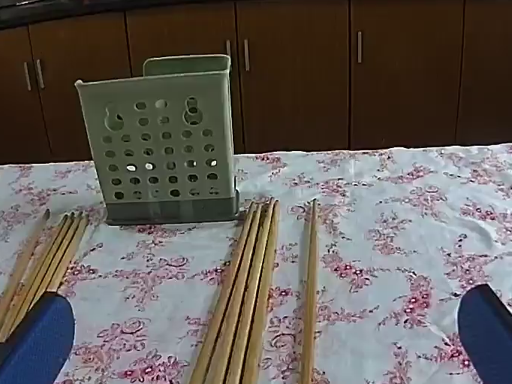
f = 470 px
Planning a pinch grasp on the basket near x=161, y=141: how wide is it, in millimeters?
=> 124mm
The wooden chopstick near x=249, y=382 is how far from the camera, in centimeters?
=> 24.6cm
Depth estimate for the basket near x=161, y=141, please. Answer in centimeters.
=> 37.9cm
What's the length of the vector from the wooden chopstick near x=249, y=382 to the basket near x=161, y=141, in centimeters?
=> 21.0cm
